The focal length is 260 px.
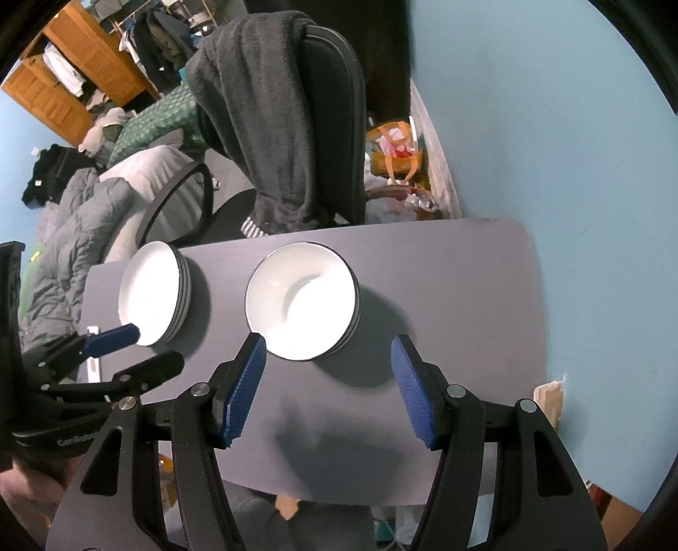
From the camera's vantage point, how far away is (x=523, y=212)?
0.285m

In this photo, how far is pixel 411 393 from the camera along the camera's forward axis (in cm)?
8.8

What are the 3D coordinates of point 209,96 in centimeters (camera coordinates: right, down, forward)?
(-21.9, -33.0, 36.1)

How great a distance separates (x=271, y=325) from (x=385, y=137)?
0.807 meters

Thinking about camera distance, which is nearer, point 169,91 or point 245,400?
point 245,400

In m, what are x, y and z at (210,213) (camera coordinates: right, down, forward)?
(-0.333, -0.175, 0.671)

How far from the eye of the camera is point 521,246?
275 mm

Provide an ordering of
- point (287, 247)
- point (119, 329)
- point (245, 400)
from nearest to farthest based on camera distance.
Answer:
point (245, 400) < point (119, 329) < point (287, 247)

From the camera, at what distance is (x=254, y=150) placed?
45.0cm

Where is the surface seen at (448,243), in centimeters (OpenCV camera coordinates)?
(14.9, -4.0, 30.0)

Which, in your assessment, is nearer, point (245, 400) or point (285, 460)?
point (245, 400)

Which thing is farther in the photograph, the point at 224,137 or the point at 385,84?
the point at 385,84

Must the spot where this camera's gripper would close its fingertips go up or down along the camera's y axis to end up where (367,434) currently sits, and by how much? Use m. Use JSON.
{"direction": "down", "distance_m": 0.151}

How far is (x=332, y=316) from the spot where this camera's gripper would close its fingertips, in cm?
15.8

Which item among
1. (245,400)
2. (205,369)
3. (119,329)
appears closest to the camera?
(245,400)

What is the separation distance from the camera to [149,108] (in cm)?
125.0

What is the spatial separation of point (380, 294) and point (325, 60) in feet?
0.953

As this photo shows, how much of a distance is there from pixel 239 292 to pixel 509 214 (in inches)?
16.71

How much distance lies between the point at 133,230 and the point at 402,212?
102.2 centimetres

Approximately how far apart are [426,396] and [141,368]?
14.3cm

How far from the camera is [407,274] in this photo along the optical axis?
0.303m

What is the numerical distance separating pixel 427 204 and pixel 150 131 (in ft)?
5.197

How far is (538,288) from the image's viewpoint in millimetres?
257

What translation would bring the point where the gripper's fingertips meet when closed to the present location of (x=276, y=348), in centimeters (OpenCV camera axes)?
(-5.2, 3.4, 11.5)

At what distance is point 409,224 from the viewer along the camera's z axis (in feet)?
1.041

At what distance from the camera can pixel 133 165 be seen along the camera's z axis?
91.3 cm

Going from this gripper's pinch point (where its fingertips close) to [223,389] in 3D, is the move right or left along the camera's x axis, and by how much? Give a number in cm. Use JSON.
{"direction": "left", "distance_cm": 3.7}
